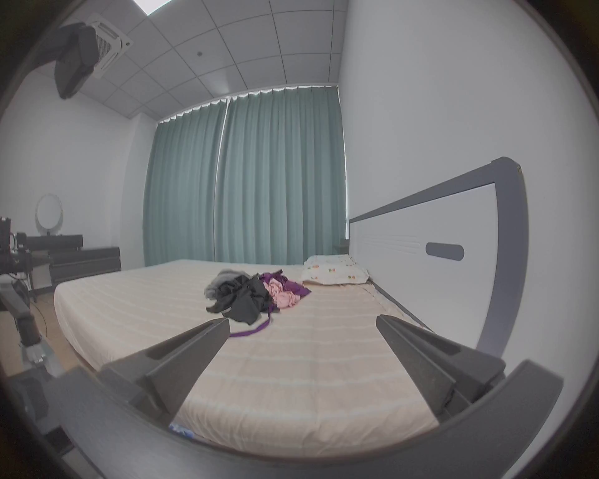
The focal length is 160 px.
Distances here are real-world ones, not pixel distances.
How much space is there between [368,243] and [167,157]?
3.217 m

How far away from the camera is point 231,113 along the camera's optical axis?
1944 mm

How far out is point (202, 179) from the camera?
2.022 metres

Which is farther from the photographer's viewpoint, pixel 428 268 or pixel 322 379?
pixel 428 268

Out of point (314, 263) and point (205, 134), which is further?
point (205, 134)

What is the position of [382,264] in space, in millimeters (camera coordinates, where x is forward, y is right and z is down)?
(774, 428, 129)

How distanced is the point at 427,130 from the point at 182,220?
108.23 inches

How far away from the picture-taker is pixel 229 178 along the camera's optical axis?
1.989 metres

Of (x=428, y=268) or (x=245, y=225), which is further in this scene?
(x=245, y=225)

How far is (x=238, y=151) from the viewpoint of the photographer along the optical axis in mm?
1960

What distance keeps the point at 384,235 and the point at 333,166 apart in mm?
1419

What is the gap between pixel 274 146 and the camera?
1.918 meters

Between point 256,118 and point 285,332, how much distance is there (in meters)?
2.530

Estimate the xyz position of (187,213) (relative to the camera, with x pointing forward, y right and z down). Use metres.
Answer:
(2.075, -1.630, -0.388)

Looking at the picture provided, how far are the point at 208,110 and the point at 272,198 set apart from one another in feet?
6.462

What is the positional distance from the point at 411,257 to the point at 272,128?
2.232m

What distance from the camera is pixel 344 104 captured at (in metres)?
1.566

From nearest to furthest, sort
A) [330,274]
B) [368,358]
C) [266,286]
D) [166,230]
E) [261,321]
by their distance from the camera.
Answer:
[368,358], [261,321], [266,286], [330,274], [166,230]

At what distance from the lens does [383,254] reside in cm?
76.4

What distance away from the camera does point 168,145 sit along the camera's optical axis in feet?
6.779

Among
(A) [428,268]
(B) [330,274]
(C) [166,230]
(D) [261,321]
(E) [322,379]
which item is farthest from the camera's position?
(C) [166,230]

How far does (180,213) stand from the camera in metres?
2.088

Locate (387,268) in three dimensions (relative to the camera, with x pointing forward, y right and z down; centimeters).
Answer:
(71.6, 42.7, 13.7)
